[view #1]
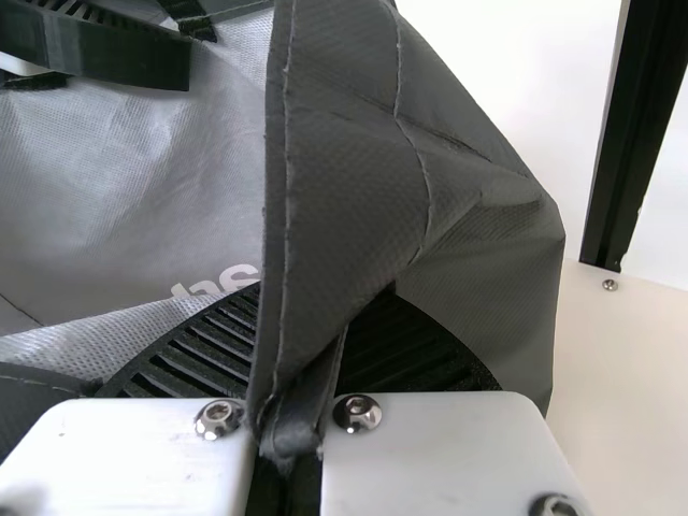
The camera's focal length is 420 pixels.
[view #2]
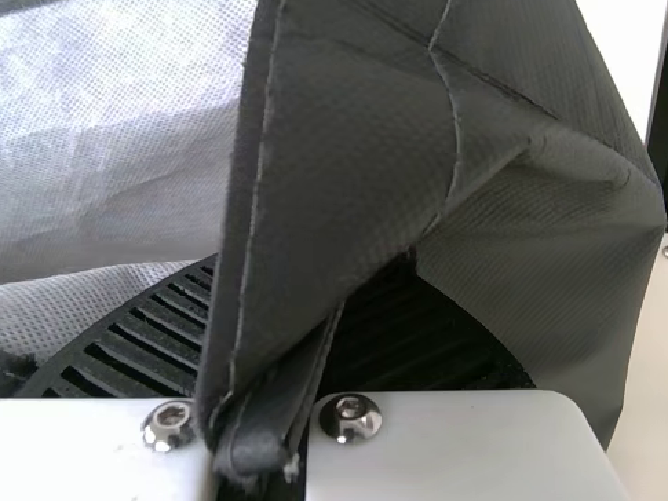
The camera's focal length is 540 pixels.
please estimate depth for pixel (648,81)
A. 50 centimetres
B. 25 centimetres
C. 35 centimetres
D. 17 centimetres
C.
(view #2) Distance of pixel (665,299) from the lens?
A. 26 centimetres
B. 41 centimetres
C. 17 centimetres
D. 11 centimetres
B.
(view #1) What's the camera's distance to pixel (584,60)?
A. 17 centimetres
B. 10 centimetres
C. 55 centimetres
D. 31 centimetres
D.
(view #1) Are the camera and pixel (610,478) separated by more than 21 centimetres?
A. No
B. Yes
B.
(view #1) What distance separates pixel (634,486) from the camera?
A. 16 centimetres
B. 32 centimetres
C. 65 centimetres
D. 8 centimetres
B.
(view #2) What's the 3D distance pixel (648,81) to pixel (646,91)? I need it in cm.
1 centimetre
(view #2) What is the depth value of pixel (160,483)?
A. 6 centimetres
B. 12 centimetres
A.
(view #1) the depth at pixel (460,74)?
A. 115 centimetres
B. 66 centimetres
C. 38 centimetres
C.
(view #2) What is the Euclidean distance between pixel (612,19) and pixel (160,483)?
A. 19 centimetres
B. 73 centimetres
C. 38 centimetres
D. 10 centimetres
C.
